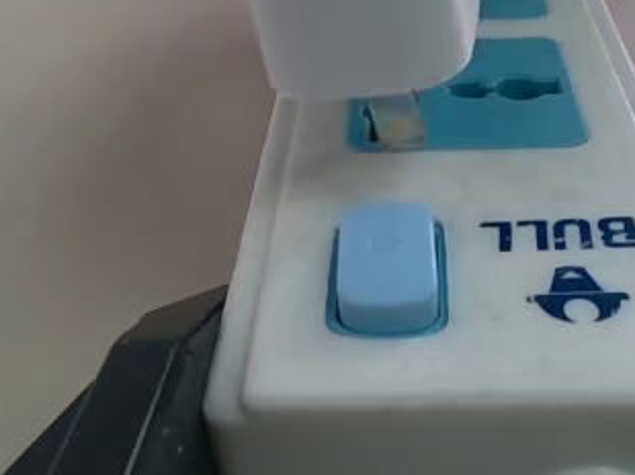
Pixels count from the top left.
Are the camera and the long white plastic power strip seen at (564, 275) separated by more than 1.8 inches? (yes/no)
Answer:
Yes
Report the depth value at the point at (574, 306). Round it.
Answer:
8 centimeters
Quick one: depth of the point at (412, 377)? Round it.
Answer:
8 centimeters
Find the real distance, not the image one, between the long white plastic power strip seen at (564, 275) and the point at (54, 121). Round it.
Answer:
13 centimeters
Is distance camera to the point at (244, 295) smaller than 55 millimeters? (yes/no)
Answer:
No
